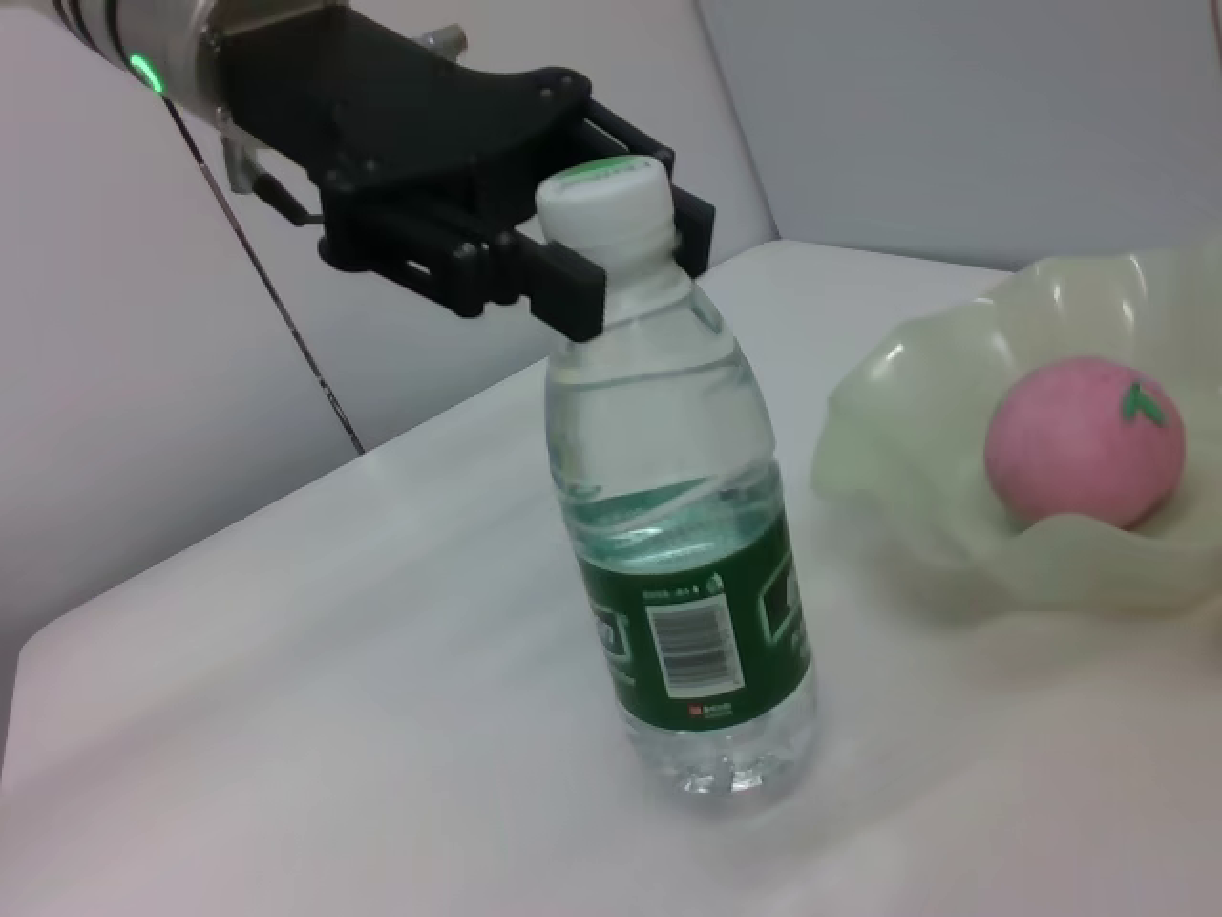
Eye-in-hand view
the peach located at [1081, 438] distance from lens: 15.4 in
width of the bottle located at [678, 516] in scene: 2.4 in
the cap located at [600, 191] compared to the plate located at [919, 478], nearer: the cap
